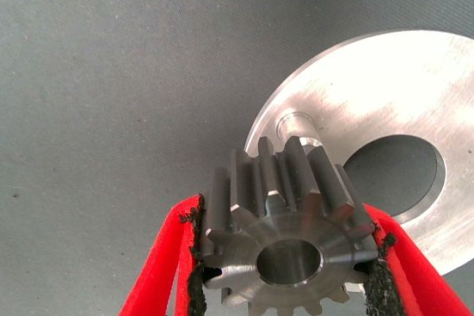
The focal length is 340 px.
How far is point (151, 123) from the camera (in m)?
0.141
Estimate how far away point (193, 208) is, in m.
0.082
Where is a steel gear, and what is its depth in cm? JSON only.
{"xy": [287, 229], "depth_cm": 7.2}
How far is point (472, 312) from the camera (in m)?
0.195
